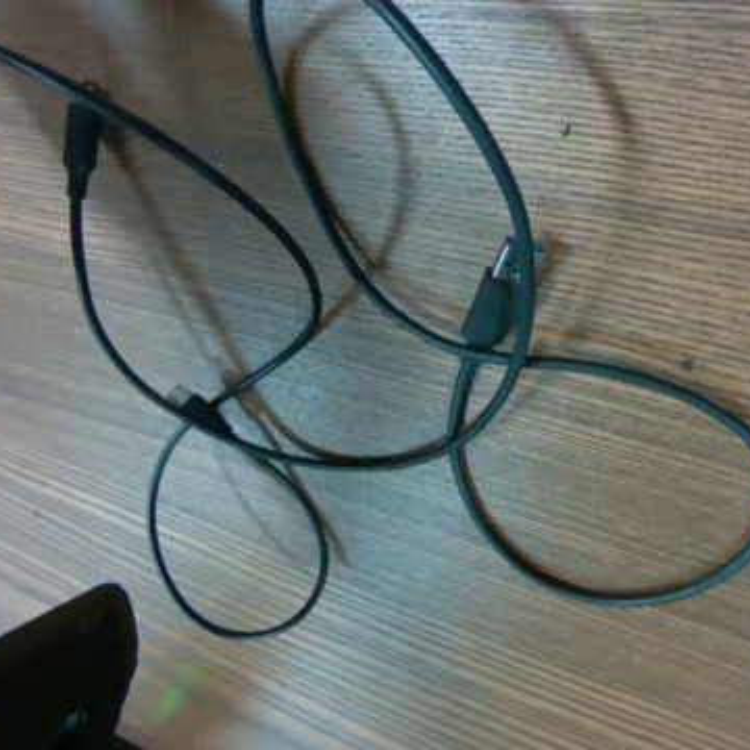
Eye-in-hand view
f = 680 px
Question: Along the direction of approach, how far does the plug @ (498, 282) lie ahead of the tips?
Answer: About 121 mm

